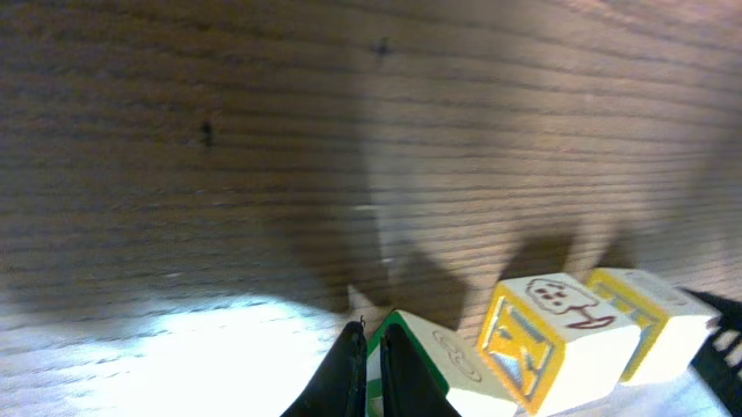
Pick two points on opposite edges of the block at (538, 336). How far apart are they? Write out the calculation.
Real size ≈ 4.4 cm
Edges: (492, 302), (611, 389)
Size in pixels = √((611 − 492)² + (389 − 302)²) = 147 px
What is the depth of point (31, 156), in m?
0.061
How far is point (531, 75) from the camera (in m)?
0.093
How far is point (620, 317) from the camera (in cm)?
10.8
